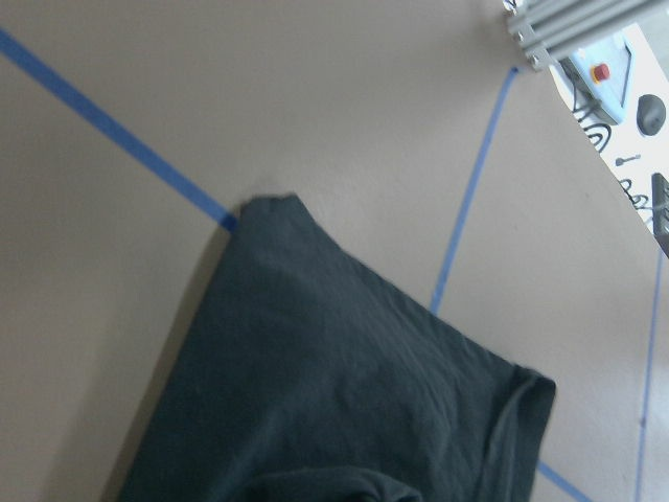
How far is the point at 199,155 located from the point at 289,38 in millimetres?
116

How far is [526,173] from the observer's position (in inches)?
19.96

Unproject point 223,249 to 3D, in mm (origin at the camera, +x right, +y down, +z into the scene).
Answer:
(-64, -3, 280)

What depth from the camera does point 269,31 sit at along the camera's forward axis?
0.32 meters

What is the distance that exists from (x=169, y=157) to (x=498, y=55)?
38.4 centimetres

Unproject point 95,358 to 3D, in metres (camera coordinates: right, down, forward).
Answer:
(-0.114, 0.050, 0.232)

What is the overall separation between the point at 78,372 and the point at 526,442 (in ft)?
1.19

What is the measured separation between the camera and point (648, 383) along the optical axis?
0.62 meters

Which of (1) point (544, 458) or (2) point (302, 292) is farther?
(1) point (544, 458)

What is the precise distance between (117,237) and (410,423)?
0.752 ft

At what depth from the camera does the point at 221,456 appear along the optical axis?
0.26 metres

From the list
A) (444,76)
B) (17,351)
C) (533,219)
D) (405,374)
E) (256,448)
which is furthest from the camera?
(533,219)

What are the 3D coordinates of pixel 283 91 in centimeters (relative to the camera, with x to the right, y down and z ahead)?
(-3.4, -10.8, 32.3)

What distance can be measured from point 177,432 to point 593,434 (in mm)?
454

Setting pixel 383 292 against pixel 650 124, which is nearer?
pixel 383 292

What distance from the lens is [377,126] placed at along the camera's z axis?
37.4 cm

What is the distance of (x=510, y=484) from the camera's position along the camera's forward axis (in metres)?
0.41

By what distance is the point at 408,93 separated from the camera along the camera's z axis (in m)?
0.40

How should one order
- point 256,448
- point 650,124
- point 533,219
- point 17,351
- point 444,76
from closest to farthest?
1. point 17,351
2. point 256,448
3. point 444,76
4. point 533,219
5. point 650,124

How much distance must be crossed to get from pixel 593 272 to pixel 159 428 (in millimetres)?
515

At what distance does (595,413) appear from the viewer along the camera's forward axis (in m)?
0.52

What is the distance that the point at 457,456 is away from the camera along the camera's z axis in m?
0.38

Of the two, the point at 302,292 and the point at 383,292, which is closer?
the point at 302,292
